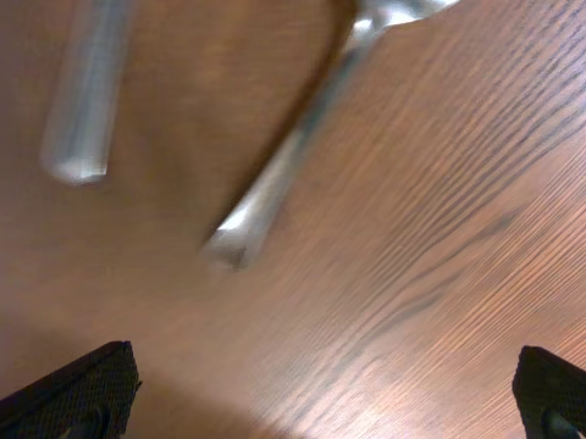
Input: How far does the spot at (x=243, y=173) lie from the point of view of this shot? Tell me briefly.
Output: Looks like 17 cm.
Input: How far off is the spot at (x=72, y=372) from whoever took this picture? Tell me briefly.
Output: 8 cm.
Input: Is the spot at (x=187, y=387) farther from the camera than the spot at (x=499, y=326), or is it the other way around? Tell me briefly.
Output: The spot at (x=187, y=387) is deeper.
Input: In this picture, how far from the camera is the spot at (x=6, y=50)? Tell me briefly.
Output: 17 cm from the camera.
